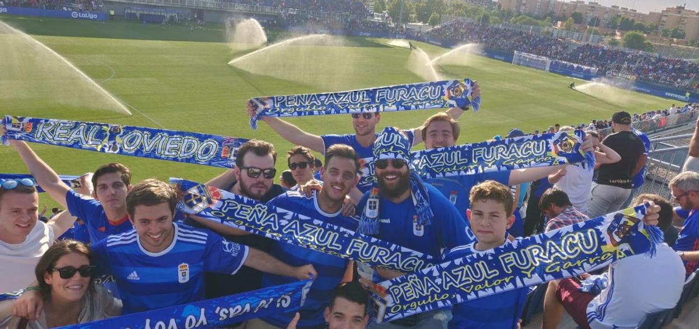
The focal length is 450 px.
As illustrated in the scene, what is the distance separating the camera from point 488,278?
367cm

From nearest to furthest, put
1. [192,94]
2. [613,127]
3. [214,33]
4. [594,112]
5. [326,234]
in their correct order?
[326,234]
[613,127]
[192,94]
[594,112]
[214,33]

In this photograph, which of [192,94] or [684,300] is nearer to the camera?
[684,300]

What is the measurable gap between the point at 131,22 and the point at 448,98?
4481cm

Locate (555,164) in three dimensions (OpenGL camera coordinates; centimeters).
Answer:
(229, 0, -500)

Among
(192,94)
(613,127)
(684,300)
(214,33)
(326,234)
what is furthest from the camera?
(214,33)

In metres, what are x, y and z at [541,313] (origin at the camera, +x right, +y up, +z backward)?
(2.26, -1.75, -5.29)

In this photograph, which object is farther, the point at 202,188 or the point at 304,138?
the point at 304,138

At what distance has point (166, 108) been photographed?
62.7 feet

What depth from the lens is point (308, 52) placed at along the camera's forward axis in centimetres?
3834

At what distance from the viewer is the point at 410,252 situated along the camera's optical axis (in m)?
3.93

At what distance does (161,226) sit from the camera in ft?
11.6

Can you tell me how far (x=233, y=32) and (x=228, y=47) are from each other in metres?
10.6

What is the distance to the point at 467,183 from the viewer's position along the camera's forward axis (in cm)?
544

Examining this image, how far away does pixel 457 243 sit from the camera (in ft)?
13.2

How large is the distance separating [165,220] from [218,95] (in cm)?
1944

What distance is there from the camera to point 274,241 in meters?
4.25

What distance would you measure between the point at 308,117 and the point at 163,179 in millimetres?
9146

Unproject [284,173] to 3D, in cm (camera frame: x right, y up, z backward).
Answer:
(-103, -14, -711)

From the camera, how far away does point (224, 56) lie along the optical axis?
31.8 metres

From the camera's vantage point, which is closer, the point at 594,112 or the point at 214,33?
the point at 594,112

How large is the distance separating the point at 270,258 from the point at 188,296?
728 millimetres

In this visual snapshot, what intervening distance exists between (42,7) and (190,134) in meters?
42.0
